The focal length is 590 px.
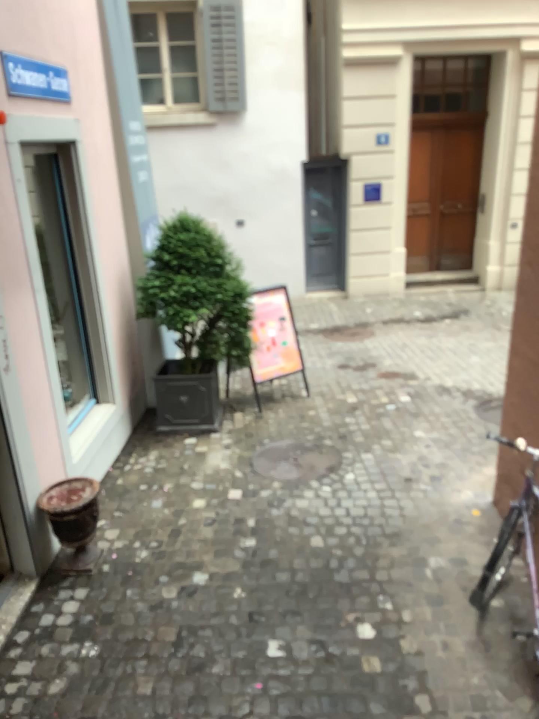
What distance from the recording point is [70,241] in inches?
173

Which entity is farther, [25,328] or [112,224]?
[112,224]

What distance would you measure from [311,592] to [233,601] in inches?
16.9

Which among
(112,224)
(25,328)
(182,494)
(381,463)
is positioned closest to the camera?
(25,328)

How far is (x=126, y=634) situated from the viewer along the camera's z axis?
3010 mm

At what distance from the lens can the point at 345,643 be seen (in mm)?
2887

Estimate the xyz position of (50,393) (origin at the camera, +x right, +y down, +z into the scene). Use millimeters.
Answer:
(-1336, 255, 3631)

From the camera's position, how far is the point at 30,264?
3.34m

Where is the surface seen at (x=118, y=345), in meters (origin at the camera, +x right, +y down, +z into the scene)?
(-1.25, -0.05, 4.93)

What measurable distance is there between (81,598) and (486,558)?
7.42 ft

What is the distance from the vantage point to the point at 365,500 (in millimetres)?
4027

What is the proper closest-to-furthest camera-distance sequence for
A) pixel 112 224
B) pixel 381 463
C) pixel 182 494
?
pixel 182 494
pixel 381 463
pixel 112 224

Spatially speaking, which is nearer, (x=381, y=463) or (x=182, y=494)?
(x=182, y=494)

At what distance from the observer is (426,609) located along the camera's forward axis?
10.1 ft

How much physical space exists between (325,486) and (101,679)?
197cm

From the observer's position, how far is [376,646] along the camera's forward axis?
9.38ft

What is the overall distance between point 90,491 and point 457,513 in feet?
7.57

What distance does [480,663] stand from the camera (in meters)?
2.74

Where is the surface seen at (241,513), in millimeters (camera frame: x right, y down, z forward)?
(-179, 1081, 3941)

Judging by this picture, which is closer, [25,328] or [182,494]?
[25,328]

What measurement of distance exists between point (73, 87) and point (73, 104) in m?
0.11

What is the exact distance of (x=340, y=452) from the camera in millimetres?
4715

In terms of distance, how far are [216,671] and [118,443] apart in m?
2.42
